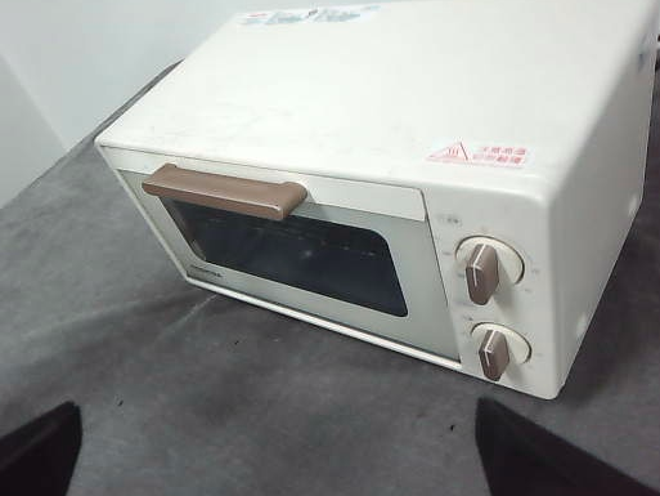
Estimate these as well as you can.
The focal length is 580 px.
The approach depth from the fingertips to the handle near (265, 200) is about 10.1in.
